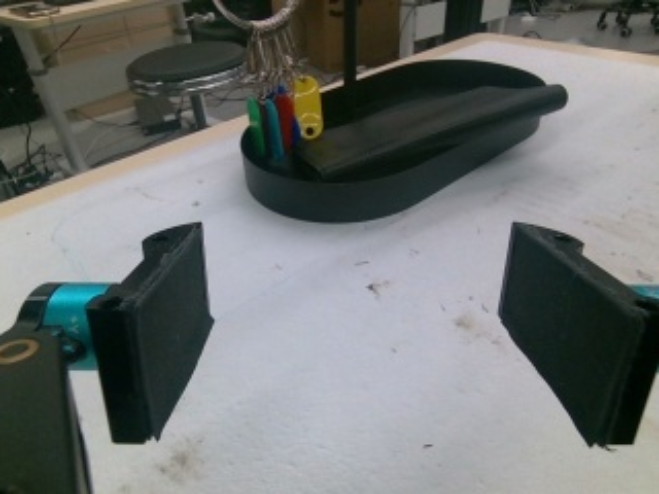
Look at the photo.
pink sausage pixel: not in view
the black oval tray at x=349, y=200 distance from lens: 28.7 cm
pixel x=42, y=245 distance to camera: 29.8 cm
